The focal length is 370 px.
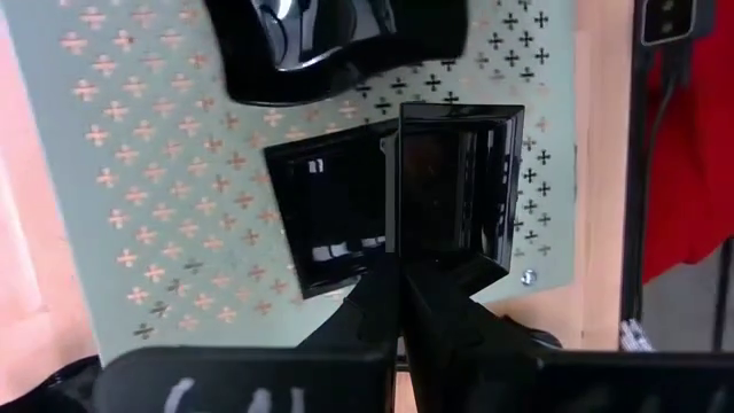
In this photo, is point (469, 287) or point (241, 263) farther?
point (241, 263)

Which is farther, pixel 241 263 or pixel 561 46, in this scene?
pixel 561 46

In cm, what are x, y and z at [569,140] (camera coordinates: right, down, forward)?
(10.5, -3.7, 19.5)

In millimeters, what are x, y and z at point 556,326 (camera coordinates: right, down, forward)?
(204, 127, 403)

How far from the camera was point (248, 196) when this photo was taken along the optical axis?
15.3 cm

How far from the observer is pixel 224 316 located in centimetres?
15.8

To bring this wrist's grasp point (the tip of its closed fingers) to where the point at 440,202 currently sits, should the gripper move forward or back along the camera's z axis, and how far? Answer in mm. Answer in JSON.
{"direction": "forward", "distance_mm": 31}

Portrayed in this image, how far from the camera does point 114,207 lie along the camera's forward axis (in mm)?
140

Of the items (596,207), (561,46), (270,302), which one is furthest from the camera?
(596,207)

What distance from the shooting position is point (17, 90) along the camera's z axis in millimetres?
250

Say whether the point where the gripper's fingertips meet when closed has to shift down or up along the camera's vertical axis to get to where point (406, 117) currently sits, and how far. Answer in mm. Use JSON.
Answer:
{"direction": "up", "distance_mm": 52}

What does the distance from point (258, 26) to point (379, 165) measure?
0.065 meters

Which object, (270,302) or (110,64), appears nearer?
(110,64)

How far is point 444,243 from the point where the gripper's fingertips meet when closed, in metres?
0.039

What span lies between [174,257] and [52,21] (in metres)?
0.092

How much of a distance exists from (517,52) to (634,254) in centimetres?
34.9

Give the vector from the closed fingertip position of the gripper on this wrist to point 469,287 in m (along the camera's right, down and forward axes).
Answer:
(0.027, 0.009, 0.027)

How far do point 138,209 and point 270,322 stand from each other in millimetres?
71

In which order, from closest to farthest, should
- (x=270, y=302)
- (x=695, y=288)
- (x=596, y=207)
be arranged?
1. (x=270, y=302)
2. (x=596, y=207)
3. (x=695, y=288)

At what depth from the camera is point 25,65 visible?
0.126 meters

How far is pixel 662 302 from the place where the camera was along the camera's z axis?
5.877 ft

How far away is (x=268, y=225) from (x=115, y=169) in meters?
0.060

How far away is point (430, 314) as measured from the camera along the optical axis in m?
0.071

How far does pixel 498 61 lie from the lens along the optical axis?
0.585ft

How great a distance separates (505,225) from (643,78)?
1.139 ft

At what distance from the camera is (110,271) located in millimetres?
144

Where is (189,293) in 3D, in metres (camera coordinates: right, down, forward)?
(-0.075, 0.034, 0.153)
